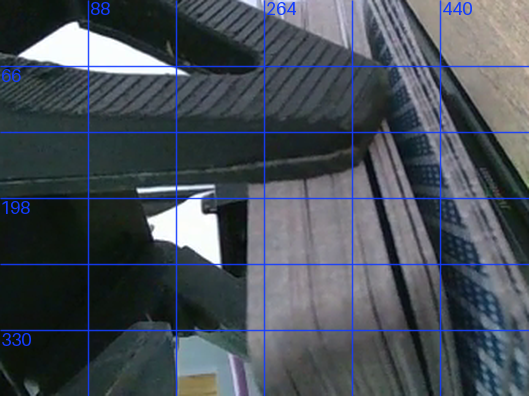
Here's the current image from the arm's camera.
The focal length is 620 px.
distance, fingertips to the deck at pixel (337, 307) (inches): 2
